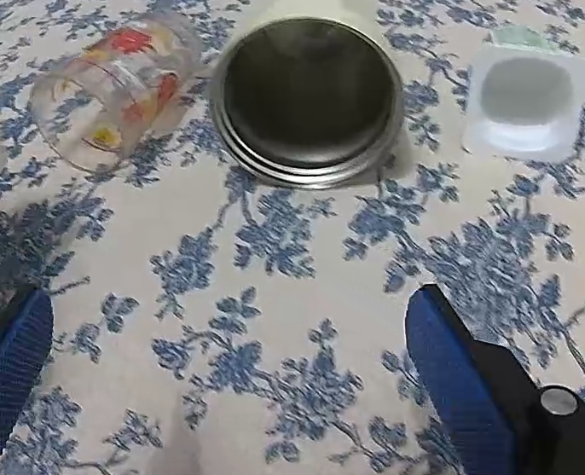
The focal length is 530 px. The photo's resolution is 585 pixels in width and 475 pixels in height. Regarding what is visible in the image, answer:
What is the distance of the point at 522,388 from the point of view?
87mm

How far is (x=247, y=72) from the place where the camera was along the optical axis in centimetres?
23.3

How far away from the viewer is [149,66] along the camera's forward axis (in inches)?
10.72

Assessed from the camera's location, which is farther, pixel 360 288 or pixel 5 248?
pixel 5 248

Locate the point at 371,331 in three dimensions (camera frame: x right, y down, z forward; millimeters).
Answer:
(32, 38, 210)

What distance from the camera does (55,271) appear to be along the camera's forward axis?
0.240 meters

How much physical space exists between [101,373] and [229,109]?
0.442 feet

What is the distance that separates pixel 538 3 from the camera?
1.248ft

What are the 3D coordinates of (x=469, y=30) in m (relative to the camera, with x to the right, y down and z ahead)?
(0.136, -0.149, 0.355)

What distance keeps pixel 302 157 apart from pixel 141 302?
107 millimetres

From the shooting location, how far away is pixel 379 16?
37.7 cm

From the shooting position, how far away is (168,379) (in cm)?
20.2

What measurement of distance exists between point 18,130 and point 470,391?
0.334 meters

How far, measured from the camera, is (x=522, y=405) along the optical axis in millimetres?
83

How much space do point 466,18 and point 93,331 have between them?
34.3 centimetres

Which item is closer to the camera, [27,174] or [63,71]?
[63,71]

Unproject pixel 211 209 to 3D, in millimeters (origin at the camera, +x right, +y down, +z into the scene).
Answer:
(-41, -14, 261)

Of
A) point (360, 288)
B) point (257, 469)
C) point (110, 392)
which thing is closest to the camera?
point (257, 469)

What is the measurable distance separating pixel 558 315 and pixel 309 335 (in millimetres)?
107

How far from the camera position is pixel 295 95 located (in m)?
0.261

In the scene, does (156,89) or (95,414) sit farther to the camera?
(156,89)

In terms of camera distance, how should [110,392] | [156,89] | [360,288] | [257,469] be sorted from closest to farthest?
1. [257,469]
2. [110,392]
3. [360,288]
4. [156,89]

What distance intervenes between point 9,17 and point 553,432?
0.578 meters
